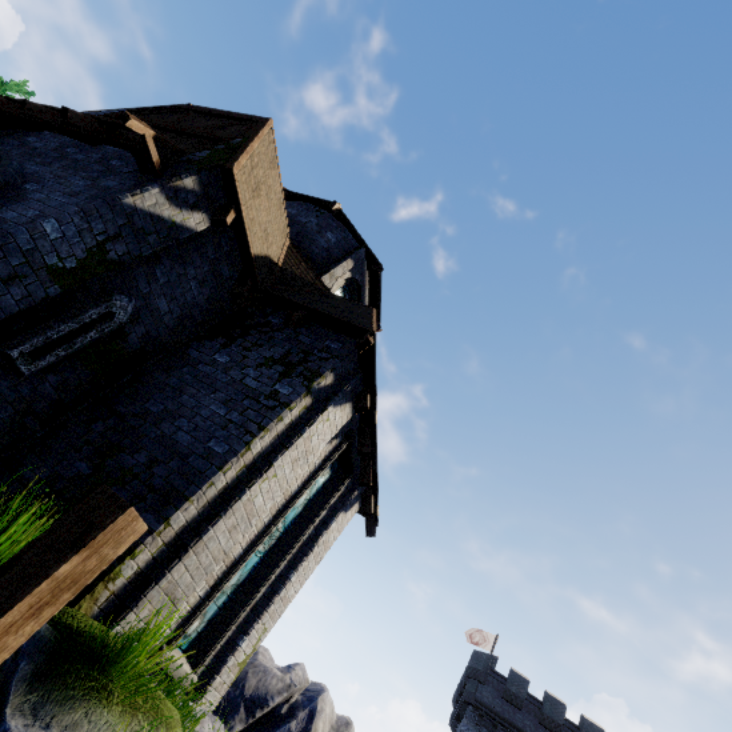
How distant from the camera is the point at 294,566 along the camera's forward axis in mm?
9841

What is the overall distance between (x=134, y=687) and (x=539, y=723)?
3476 centimetres

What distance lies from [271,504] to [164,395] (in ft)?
8.86

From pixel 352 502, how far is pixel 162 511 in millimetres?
5920

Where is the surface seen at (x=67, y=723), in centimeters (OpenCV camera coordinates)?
(-238, 285, 361)

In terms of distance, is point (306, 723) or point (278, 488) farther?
point (306, 723)

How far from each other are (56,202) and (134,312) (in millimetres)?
1994

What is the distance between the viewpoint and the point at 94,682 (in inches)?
157

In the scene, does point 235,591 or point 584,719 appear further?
point 584,719

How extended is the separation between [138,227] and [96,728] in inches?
250

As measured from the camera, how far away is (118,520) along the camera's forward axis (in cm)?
309

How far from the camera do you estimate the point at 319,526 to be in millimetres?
10497

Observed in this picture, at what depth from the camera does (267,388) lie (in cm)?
779

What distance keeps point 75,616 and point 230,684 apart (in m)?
5.81

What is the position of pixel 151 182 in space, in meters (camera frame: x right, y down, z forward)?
(-3.50, -3.01, 7.08)

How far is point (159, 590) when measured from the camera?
6045 mm

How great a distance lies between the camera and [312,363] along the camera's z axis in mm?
8268

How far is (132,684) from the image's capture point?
4192 mm

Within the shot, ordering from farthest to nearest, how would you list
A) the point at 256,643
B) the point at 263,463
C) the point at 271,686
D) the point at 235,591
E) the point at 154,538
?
1. the point at 271,686
2. the point at 256,643
3. the point at 235,591
4. the point at 263,463
5. the point at 154,538

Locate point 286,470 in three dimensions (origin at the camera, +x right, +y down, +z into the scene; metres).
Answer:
(-1.42, 1.85, 7.74)

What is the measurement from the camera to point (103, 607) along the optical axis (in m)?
5.57

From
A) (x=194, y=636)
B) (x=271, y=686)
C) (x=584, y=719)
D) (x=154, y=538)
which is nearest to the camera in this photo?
(x=154, y=538)

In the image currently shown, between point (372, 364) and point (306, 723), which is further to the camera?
point (306, 723)
